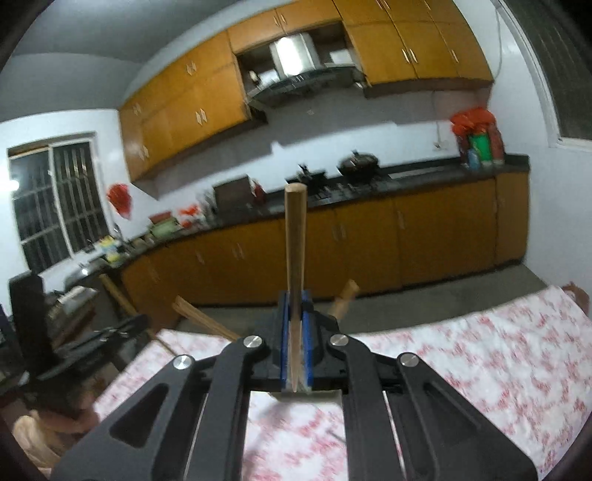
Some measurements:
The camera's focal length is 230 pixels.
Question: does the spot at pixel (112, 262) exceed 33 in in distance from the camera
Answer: Yes.

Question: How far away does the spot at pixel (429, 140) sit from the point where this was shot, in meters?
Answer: 1.557 m.

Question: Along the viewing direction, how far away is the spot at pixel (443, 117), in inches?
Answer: Looks like 56.7 in.

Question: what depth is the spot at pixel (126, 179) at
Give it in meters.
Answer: Somewhere near 2.005 m.

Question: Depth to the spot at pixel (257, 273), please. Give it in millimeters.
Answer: Looks like 1728 mm.

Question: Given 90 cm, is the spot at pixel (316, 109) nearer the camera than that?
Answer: No.

